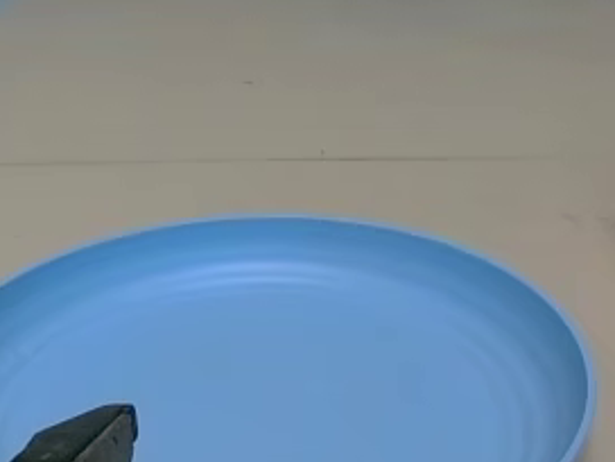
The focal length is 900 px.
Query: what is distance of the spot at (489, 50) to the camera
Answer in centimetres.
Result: It's about 70.1cm away.
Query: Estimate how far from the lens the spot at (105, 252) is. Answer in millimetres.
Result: Around 322mm.
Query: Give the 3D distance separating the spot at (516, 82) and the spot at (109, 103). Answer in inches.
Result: Looks like 10.7in.
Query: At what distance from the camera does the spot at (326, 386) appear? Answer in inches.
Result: Approximately 10.6in.
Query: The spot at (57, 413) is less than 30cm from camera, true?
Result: Yep.
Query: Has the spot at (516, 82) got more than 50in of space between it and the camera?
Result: Nope.
